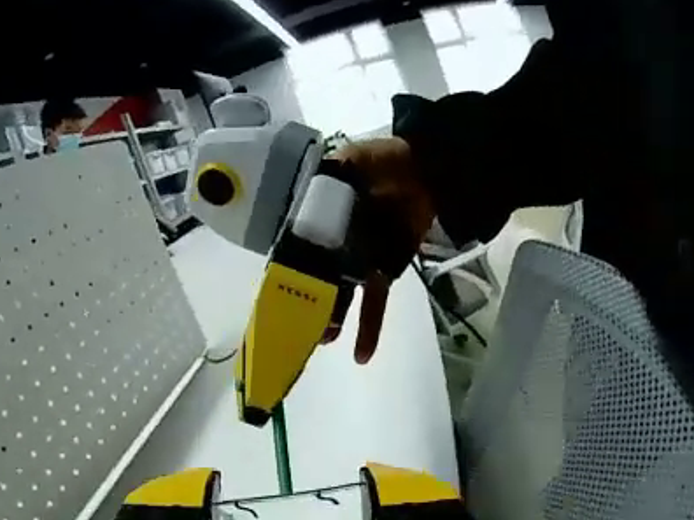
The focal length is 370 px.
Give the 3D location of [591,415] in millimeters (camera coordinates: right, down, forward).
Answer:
(152, 86, 173)

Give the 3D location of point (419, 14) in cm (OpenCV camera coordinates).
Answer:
(120.1, -356.2, 448.5)

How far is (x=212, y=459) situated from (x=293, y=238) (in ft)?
1.02

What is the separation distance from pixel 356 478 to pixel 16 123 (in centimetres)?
313.4

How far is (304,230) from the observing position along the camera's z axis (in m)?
0.14

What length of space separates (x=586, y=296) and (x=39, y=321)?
1.515ft

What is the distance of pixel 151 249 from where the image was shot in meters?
0.48

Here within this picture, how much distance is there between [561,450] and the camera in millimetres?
191

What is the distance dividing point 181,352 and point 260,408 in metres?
0.46

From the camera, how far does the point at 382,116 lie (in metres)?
5.08

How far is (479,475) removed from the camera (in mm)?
259

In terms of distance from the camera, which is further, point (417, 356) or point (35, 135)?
point (35, 135)

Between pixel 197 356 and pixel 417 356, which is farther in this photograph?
pixel 197 356

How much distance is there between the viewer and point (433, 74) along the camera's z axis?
15.740 feet

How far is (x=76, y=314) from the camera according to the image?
32.2 cm

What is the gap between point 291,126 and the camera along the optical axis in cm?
19.5

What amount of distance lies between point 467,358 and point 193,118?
5.02 meters

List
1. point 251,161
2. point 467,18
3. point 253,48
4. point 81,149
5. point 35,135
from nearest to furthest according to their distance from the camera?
1. point 251,161
2. point 81,149
3. point 35,135
4. point 467,18
5. point 253,48

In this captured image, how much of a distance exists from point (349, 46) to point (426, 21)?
1218mm

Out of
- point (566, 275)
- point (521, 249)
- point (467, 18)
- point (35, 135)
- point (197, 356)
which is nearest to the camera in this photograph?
point (566, 275)

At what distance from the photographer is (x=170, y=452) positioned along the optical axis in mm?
347

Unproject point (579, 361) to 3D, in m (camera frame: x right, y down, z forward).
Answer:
(0.151, 0.059, 0.197)
